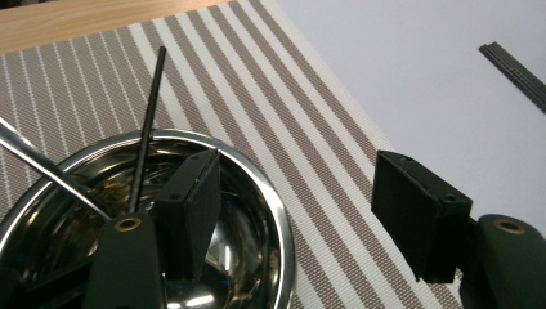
1. Depth reading at the metal utensil handle seen at [39, 165] in cm? Round it. Write numbers in words.
Fourteen centimetres
2. What's the camera-distance offset of the placemat seen at [258, 83] beyond the shiny steel bowl seen at [193, 137] in cm? Round it. Write numbers in words.
Nine centimetres
3. Compare the depth of the point at [206, 124] and the point at [438, 272]. Which is farther?
The point at [206, 124]
4. Distance of the point at [329, 45] from the lens in cm? Round it. Write numbers in words.
Twenty-eight centimetres
